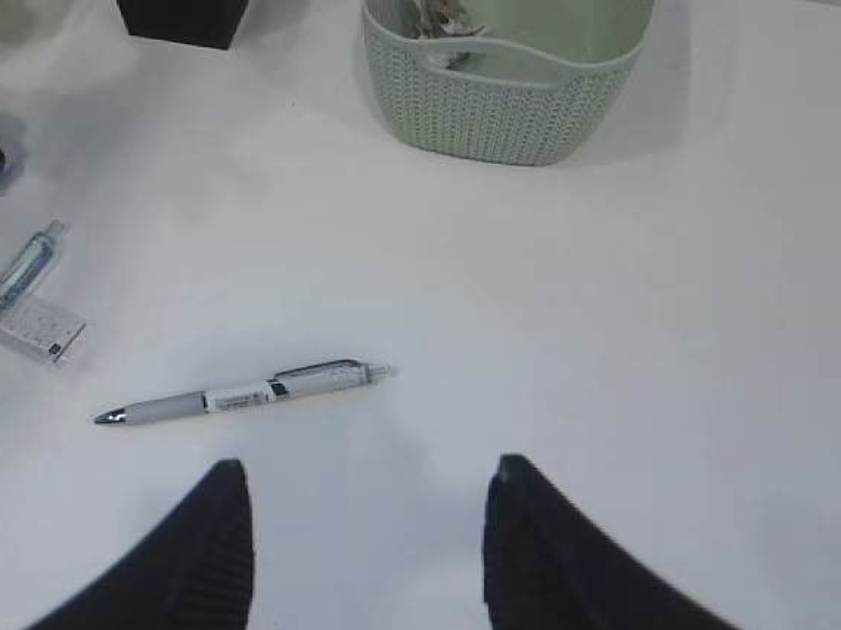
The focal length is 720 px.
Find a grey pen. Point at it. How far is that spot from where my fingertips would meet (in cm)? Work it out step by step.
Where the fingertips would meet: at (364, 477), depth ≈ 12.1 cm
Grey pen: at (341, 375), depth ≈ 36.8 cm
Ahead = object depth − fingertip depth = 36.8 − 12.1 = 24.7 cm
Right of the fingertips ≈ -1.4 cm
Down from the fingertips ≈ 0.0 cm
Total distance = √(ahead² + right² + down²) = √(24.7² + (-1.4)² + 0.0²) = 24.7 cm
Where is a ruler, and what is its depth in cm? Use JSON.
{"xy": [39, 331], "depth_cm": 38.9}
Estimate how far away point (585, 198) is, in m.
0.430
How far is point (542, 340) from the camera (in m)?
0.387
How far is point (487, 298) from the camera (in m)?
0.399
